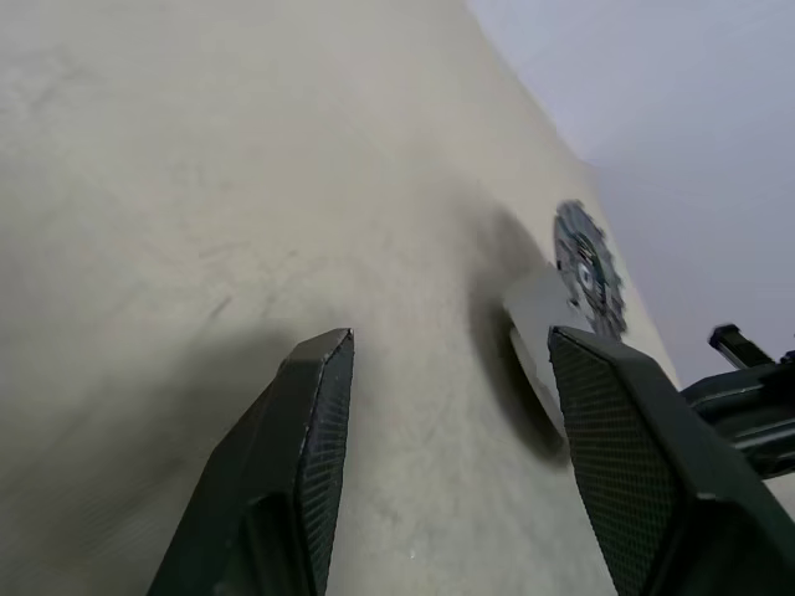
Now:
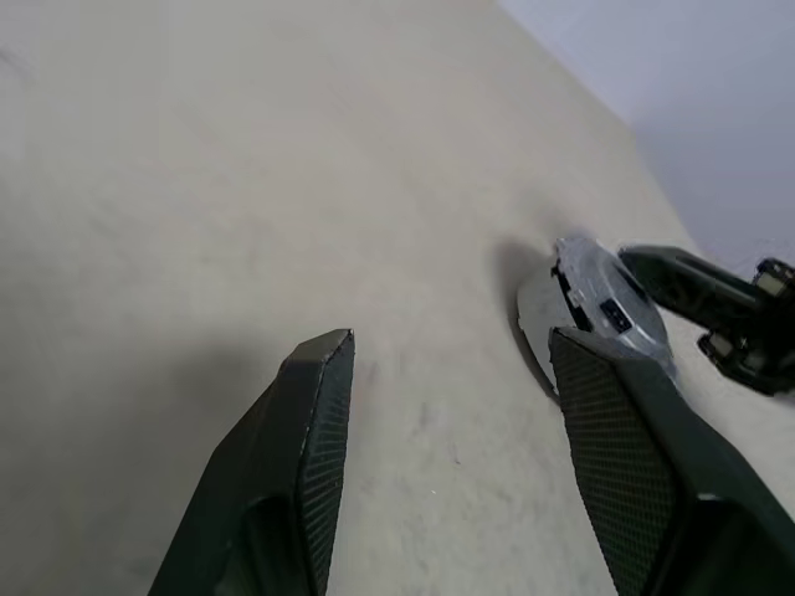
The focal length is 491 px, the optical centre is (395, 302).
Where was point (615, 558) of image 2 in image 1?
on the gripper
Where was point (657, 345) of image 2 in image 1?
hidden
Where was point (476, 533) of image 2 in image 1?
out of view
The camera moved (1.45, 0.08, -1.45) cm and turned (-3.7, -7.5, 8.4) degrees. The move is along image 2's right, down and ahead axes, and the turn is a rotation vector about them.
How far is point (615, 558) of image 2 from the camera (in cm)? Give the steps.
Same point in image 1: it moves with the camera, so can't triangulate
Depth by eye ≈ 7.3 cm
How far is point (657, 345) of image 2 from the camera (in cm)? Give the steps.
Same point in image 1: hidden, so can't triangulate
Depth by eye ≈ 19.2 cm
